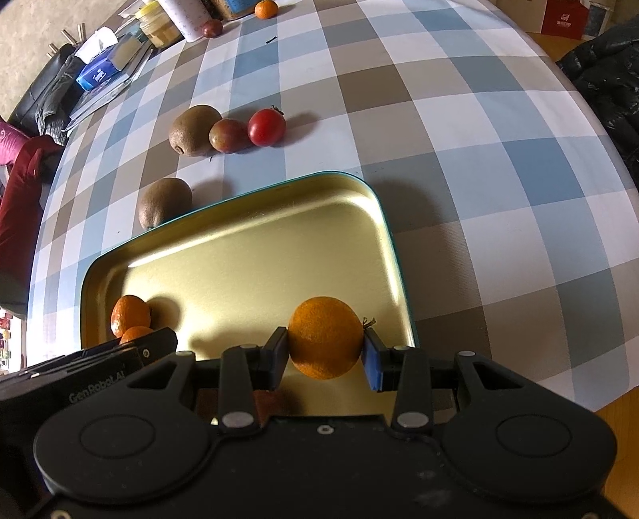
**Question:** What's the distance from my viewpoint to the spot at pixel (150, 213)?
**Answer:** 23.0 centimetres

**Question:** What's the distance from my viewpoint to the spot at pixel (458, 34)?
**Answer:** 26.4 centimetres

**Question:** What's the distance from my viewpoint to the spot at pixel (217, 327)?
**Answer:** 22.8 centimetres

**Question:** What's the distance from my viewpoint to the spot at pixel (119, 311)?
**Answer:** 21.6 centimetres

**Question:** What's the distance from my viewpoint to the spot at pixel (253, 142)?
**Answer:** 25.4 centimetres

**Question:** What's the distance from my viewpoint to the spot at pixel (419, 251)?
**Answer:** 20.8 centimetres

